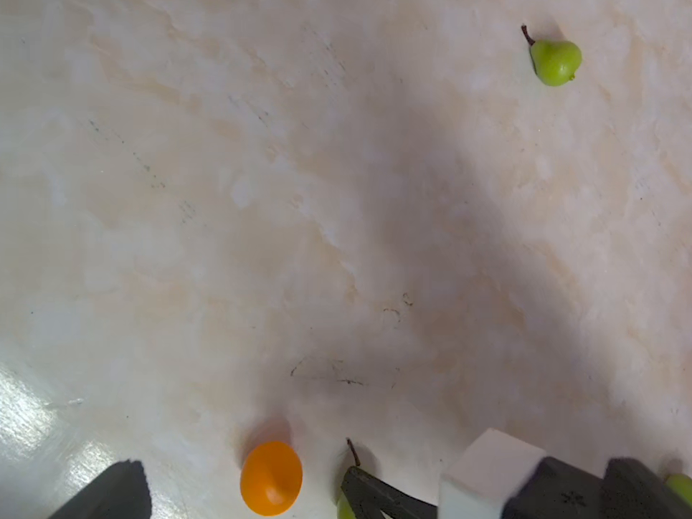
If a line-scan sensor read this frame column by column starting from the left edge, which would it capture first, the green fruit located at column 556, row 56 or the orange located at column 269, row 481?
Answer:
the orange
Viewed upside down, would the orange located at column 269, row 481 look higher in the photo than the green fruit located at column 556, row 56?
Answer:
yes
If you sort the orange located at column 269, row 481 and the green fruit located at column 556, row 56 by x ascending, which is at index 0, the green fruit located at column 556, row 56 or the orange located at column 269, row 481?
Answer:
the orange
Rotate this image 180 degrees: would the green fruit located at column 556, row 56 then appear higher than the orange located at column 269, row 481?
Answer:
no
